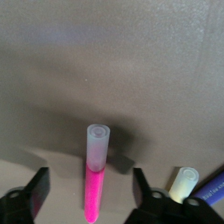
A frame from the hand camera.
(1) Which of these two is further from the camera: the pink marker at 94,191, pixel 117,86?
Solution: The pink marker at 94,191
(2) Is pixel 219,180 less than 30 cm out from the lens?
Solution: Yep
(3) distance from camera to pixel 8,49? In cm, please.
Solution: Around 9.6 cm
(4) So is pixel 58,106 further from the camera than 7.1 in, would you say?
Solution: Nope
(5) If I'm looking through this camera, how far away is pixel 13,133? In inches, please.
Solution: Around 5.2 in
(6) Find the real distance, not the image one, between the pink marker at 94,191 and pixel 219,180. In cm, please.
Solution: Around 10.7 cm
